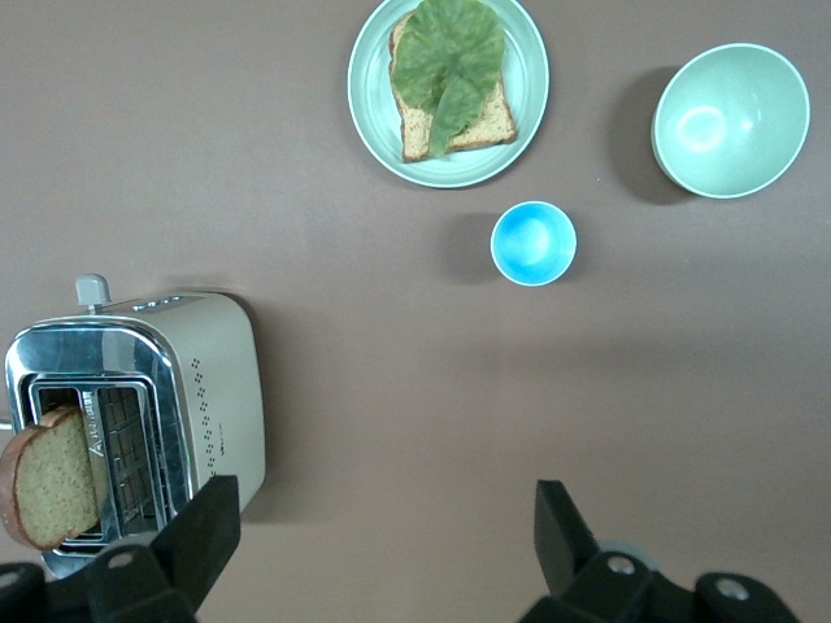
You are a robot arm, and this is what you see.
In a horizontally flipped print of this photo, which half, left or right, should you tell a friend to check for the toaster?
right
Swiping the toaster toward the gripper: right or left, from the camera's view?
right
